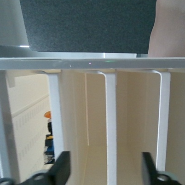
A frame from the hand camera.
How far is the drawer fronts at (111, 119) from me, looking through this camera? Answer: 220mm
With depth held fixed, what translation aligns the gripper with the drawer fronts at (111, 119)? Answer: right by 4mm, up by 31mm
